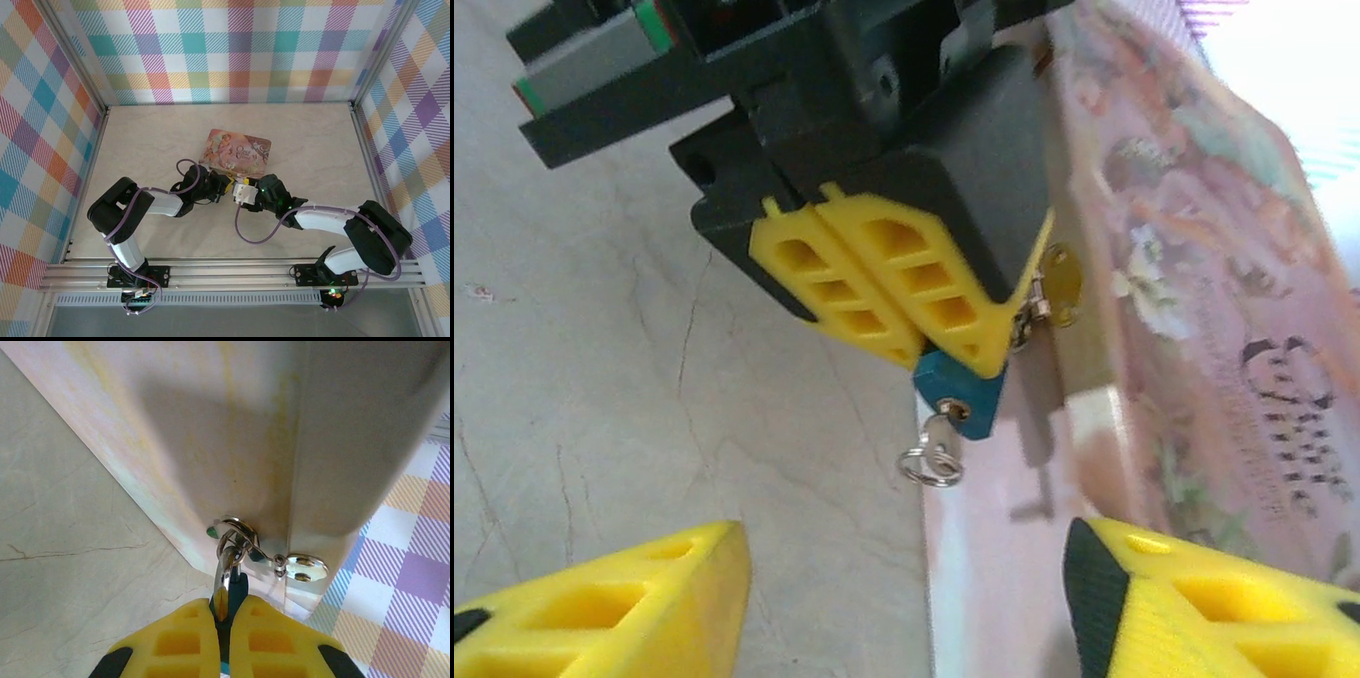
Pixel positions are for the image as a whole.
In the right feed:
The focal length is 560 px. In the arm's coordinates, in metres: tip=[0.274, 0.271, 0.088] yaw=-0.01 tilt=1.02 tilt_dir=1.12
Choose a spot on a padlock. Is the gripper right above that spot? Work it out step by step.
Padlock: pixel (955, 399)
Going straight down, the gripper lands at: (749, 565)
Error right in the picture ≈ 0.020 m
Error up in the picture ≈ 0.032 m
Picture right, in the arm's axes = (cos(yaw), sin(yaw)) = (cos(-0.01), sin(-0.01)) = (1.000, -0.010)
Picture up, in the arm's axes = (-sin(yaw), cos(yaw)) = (0.010, 1.000)
Move = error right × picture right + error up × picture up = 0.020 × (1.000, -0.010) + 0.032 × (0.010, 1.000) = (0.020, 0.032) m
New position = tip + move = (0.274, 0.271) + (0.020, 0.032) = (0.294, 0.303) m
Distance to move = √(0.020² + 0.032²) = 0.038 m
Lined up (within 0.02 m)? 0.038 ≥ 0.02, so no
